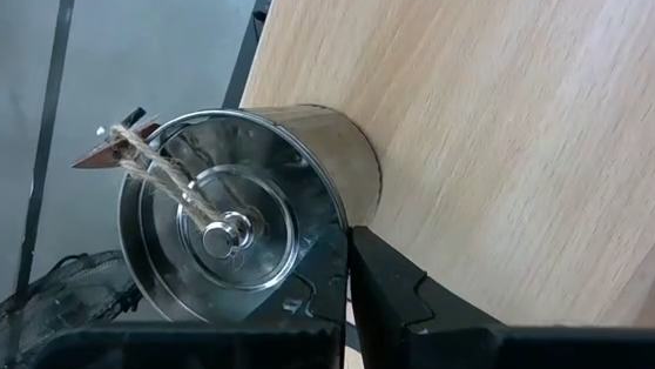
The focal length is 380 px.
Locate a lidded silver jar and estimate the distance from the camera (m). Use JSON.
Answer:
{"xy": [238, 225], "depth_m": 0.113}

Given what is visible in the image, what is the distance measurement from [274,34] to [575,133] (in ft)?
0.46

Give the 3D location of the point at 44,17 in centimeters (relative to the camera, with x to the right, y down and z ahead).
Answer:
(-105.3, -62.2, 135.9)

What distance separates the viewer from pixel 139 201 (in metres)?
0.12

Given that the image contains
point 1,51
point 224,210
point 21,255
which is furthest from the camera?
point 21,255

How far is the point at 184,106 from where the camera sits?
1262 millimetres

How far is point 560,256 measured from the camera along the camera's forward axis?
0.557 ft

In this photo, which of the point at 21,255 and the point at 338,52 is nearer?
the point at 338,52

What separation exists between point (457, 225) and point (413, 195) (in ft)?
0.08

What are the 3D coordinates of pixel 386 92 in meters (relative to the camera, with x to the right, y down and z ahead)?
(0.027, -0.043, 0.177)

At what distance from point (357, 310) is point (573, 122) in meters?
0.13

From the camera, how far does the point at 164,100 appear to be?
1280mm

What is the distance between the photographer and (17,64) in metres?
1.44

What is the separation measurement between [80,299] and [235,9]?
1061mm

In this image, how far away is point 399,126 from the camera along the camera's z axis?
0.586ft

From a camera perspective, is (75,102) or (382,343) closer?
(382,343)

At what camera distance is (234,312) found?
0.413ft

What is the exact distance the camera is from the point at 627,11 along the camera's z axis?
0.489 ft
